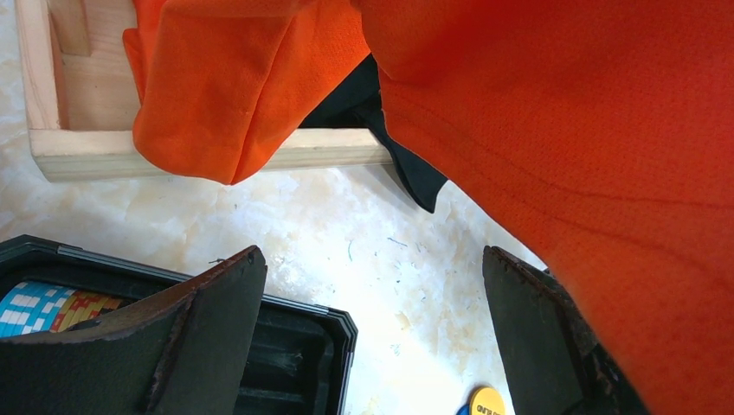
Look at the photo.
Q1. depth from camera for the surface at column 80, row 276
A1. 212 mm

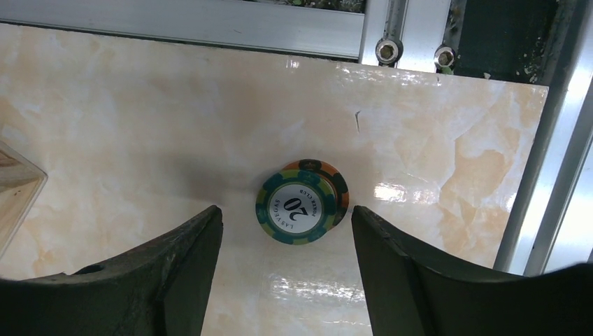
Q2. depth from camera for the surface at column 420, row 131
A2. 145 mm

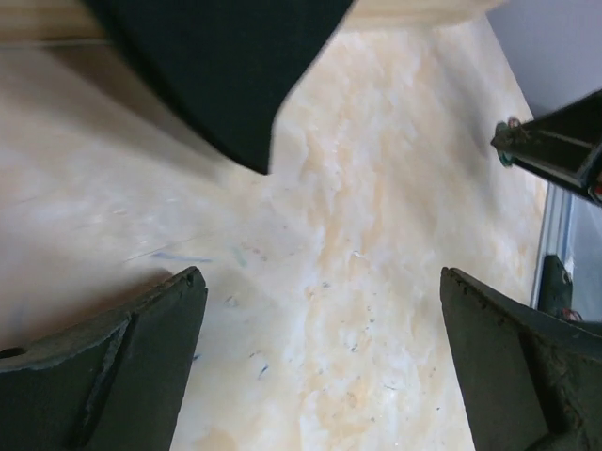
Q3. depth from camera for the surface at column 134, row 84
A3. 154 mm

